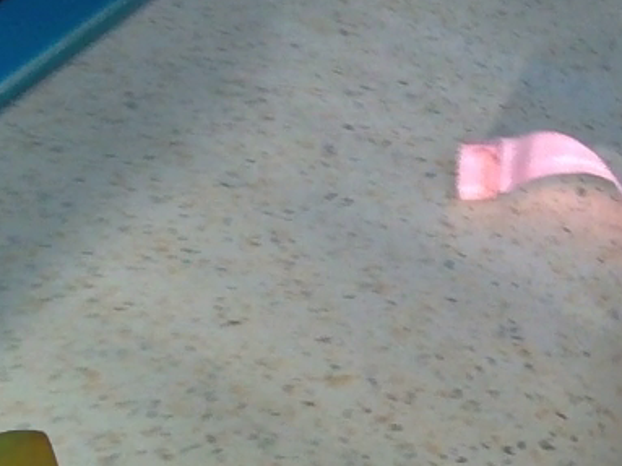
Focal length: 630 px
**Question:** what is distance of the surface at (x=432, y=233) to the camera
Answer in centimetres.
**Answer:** About 23.3 centimeters.

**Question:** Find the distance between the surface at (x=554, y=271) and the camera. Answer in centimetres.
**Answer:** About 22.3 centimeters.

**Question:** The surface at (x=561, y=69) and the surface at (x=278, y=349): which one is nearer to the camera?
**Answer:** The surface at (x=278, y=349).

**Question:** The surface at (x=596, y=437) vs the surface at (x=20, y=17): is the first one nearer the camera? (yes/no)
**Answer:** Yes.

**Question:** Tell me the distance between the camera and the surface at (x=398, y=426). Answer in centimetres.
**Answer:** About 18.7 centimeters.

